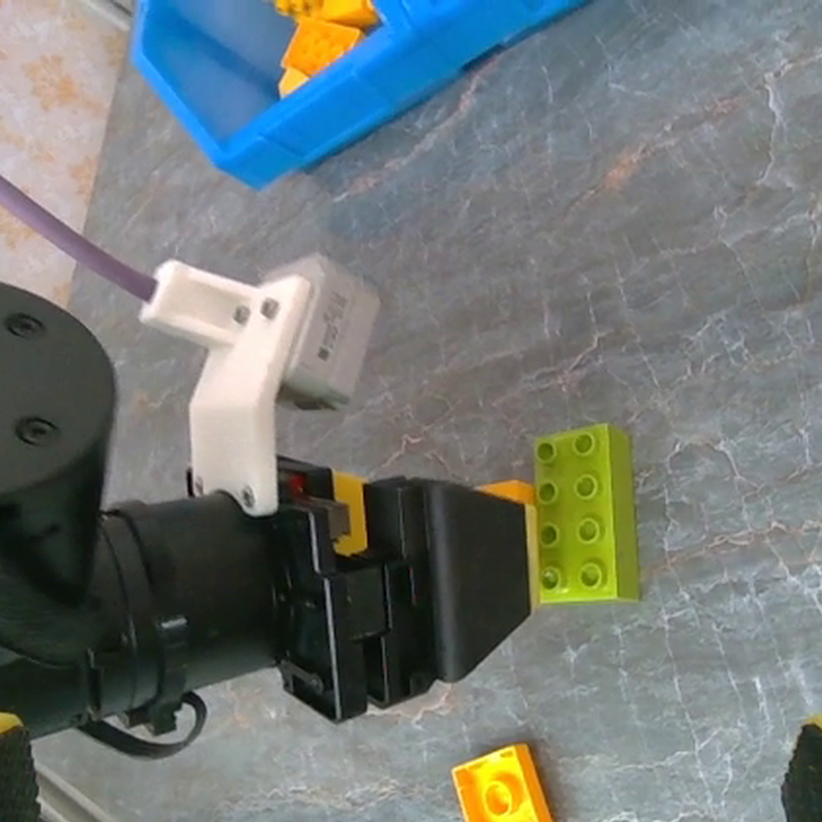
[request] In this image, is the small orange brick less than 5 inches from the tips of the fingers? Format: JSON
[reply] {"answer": false}
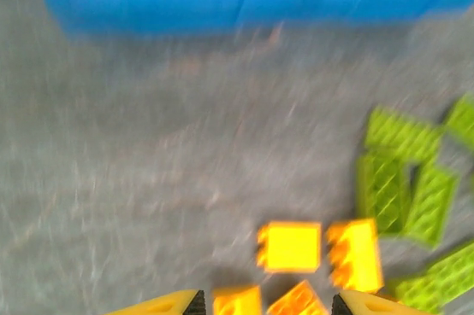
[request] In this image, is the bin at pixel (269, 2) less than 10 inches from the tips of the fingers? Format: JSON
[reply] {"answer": true}
